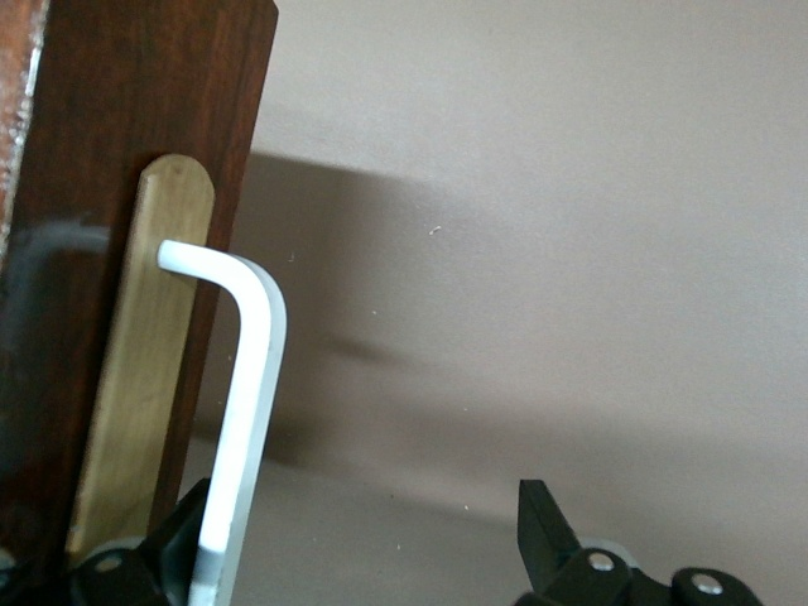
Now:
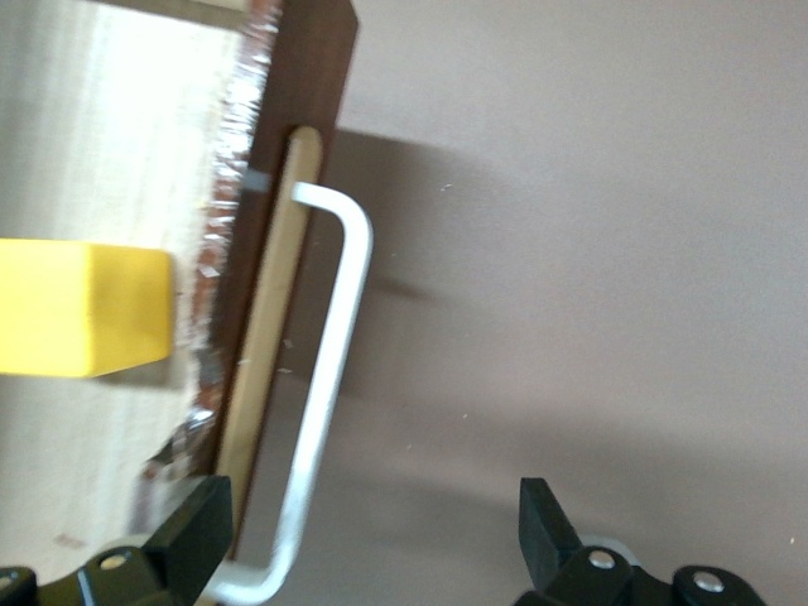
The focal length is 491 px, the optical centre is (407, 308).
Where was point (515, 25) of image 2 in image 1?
[513, 36]
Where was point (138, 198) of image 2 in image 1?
hidden
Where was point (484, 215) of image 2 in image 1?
[482, 263]
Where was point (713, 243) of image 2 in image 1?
[760, 293]
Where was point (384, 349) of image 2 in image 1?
[364, 427]
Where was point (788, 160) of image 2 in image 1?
out of view
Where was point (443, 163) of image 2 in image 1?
[431, 201]
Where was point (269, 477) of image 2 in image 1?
hidden
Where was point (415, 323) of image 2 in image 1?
[402, 396]
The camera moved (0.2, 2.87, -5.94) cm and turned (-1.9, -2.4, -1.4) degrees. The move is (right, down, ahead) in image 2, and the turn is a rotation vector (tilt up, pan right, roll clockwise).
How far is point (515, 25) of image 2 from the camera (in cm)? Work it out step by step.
In image 1: (513, 36)
Lens distortion: small
Corrected for the turn = (513, 36) rotated by (1.9, 2.4, 1.4) degrees = (544, 14)
Disparity in x = 544 − 515 = 29 px
Pixels from centre = 544 − 407 = 137 px
Depth = (focal length × move right − pixels from centre × move ahead) ÷ disparity = (491 × 0.2 − 137 × (-5.94)) ÷ 29 = (98.2 − (-813.78)) ÷ 29 = 911.98 ÷ 29 = 31.4 cm
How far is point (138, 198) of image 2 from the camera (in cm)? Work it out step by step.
In image 1: hidden, so can't triangulate
Estimated depth ≈ 22.5 cm
